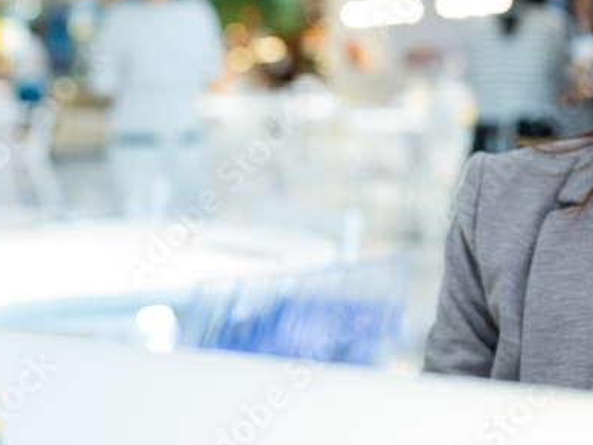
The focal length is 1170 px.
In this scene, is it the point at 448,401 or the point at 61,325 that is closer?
the point at 448,401

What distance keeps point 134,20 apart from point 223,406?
3.91m

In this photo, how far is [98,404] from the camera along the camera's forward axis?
0.55m

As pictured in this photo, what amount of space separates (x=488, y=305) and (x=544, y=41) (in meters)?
3.77

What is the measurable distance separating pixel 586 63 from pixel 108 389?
5466 mm

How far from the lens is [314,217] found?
249cm

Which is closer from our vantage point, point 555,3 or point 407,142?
point 555,3

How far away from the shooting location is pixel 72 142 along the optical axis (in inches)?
466

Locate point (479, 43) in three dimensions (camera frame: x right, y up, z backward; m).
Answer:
(0.79, 0.78, -5.02)

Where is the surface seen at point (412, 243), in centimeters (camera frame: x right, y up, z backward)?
(70, -12, -699)

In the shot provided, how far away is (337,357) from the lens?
1.24 metres

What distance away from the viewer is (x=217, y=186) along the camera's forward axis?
8.64 meters

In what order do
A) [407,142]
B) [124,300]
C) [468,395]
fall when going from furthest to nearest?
[407,142], [124,300], [468,395]

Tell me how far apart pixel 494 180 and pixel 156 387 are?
0.86 m

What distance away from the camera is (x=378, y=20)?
2037 cm

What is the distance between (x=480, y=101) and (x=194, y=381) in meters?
4.63

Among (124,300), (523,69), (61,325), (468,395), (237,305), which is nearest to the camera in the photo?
(468,395)

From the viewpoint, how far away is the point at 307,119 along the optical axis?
812 centimetres

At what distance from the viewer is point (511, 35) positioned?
4933 millimetres

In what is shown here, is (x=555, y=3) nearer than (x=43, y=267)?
No

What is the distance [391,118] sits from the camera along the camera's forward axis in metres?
8.33

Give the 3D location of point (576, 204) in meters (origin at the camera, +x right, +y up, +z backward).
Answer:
(0.31, 0.02, -1.28)

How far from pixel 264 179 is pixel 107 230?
6.27 meters
